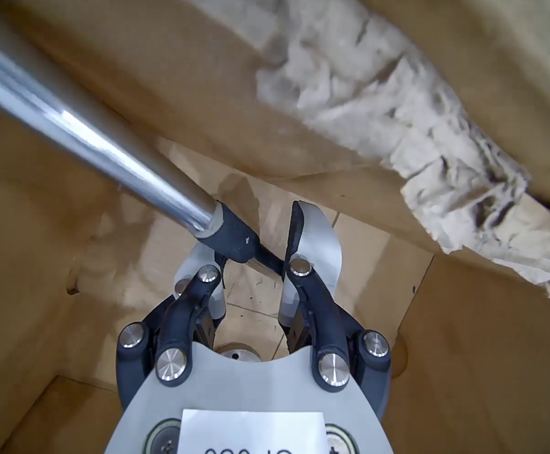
- depth of pixel (281, 347)
Give it in centimeters. Answer in JSON.
- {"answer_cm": 20.8}
- How far back from the lens is pixel (347, 256), in centimeters? Answer in JSON.
- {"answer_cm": 20.7}
- What's the 3D distance pixel (426, 347) to pixel (281, 347), in centimeters? Answer in JSON.
- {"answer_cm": 14.6}
- What is the Euclidean distance between pixel (404, 346) and pixel (388, 277), in centimeters? Answer in JSON.
- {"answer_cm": 8.3}
- How far is pixel (417, 379) from me, looking through this camera, in centimeters? Answer in JSON.
- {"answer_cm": 21.8}
